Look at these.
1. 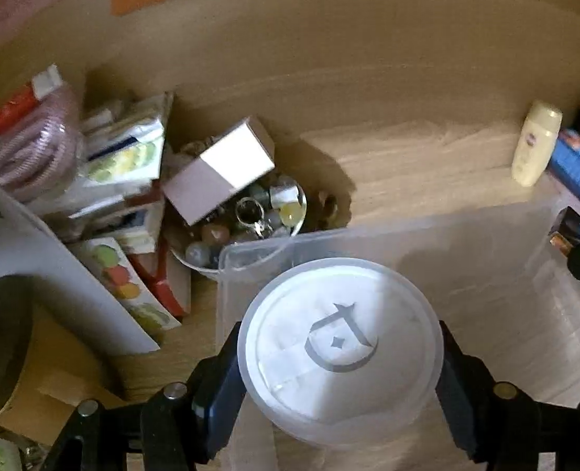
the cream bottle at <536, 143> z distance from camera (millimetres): 252
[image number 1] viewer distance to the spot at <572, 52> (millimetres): 206
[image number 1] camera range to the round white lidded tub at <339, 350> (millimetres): 88
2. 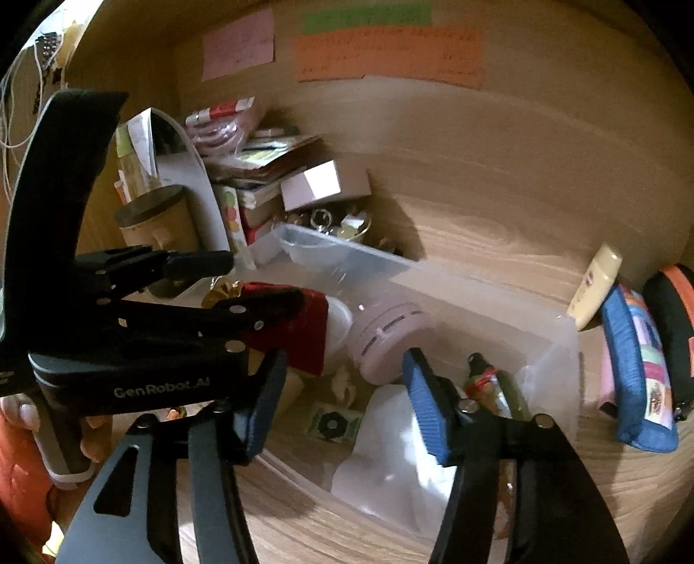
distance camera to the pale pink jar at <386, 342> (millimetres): 152
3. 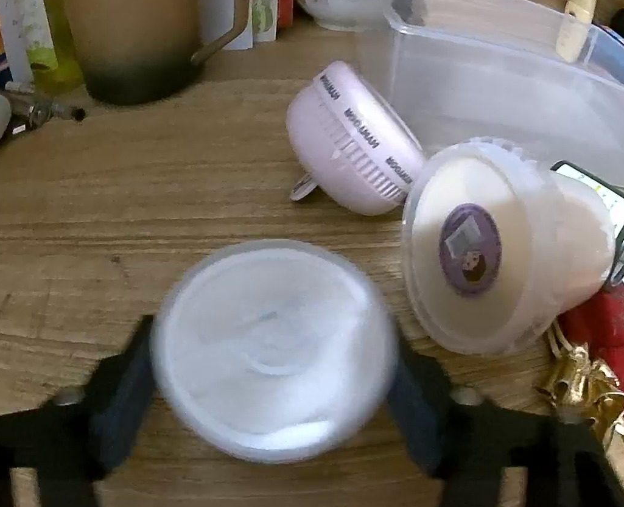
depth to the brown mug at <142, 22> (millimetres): 158
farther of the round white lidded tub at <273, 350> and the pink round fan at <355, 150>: pink round fan
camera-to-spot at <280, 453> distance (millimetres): 78
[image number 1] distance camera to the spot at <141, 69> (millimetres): 197
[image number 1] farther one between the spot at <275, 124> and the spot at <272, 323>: spot at <275, 124>
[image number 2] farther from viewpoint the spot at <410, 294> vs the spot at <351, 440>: spot at <410, 294>
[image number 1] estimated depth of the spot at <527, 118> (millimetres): 257
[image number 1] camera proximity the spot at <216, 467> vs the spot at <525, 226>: spot at <216, 467>
